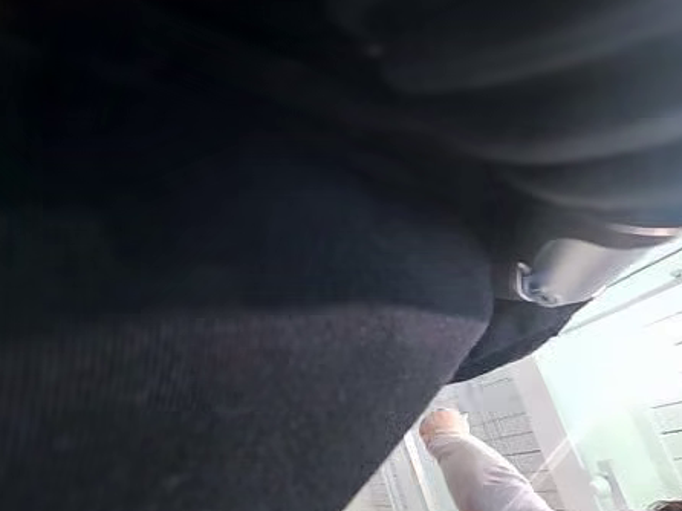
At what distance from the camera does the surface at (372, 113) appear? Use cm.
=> Looks like 7.0 cm.
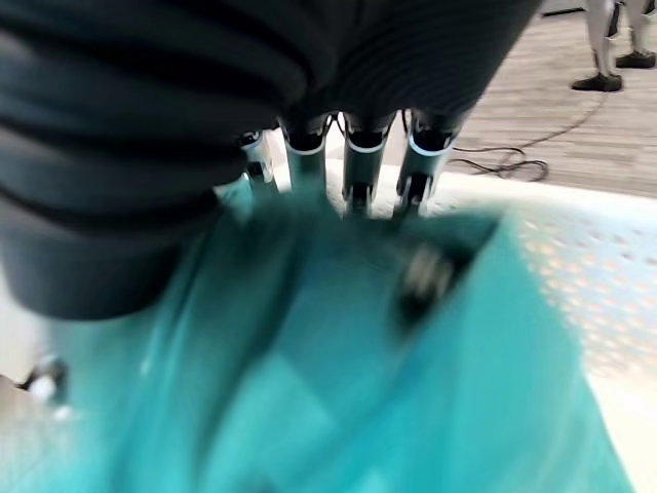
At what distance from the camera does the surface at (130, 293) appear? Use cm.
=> Looks like 8.3 cm.
